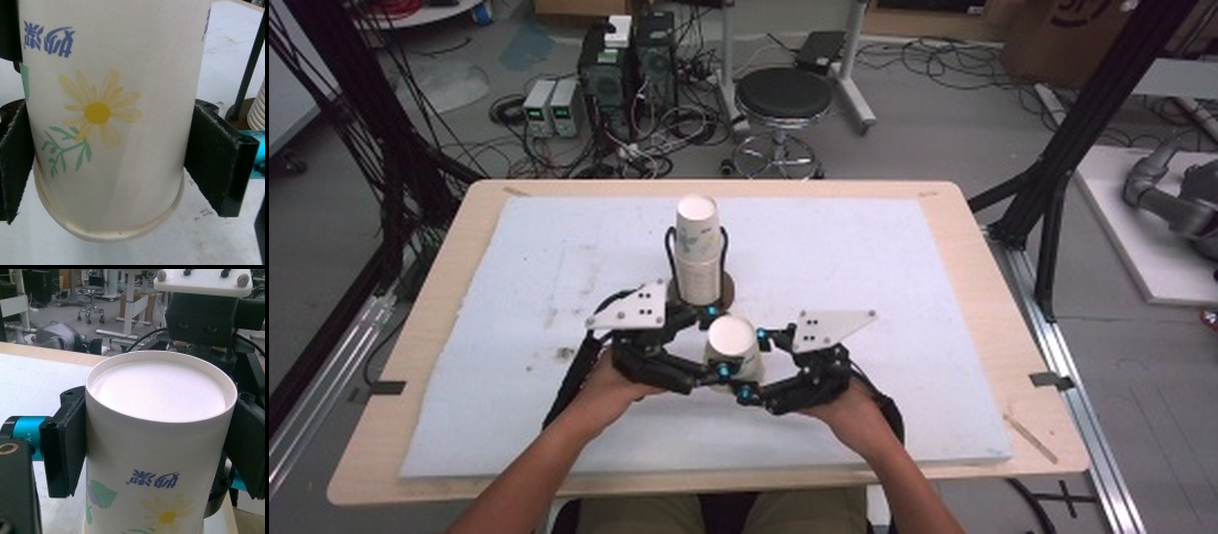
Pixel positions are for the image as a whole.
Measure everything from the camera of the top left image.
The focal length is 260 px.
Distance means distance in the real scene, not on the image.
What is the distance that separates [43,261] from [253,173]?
5.73 inches

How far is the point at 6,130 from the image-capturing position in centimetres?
7.8

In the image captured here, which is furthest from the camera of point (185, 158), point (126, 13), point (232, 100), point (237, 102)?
point (232, 100)

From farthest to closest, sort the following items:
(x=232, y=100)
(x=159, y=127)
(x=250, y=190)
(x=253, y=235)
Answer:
(x=232, y=100)
(x=250, y=190)
(x=253, y=235)
(x=159, y=127)

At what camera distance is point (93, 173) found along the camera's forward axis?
8.6 centimetres

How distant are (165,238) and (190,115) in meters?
0.122

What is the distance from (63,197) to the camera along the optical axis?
0.094 meters

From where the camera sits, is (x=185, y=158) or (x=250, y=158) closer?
(x=250, y=158)

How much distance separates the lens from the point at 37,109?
81 mm

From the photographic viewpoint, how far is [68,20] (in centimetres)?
6.3

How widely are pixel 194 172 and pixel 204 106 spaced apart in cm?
2.6

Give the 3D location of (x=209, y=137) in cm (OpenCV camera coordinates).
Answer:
(2.6, 0.2, 9.7)

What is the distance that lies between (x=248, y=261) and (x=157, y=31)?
172mm

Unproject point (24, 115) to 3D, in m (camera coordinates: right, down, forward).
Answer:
(-0.041, -0.007, 0.092)

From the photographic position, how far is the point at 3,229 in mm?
182

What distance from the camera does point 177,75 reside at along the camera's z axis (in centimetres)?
7.9

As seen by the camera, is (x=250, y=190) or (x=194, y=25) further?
(x=250, y=190)

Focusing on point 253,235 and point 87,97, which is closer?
point 87,97

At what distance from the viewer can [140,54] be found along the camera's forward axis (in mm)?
70

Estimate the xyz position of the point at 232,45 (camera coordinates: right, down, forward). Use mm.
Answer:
(145, -129, 417)

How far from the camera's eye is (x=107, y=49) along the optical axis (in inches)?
2.65

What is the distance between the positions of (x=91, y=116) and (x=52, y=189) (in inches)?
1.49

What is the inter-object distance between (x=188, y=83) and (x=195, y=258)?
13.9cm
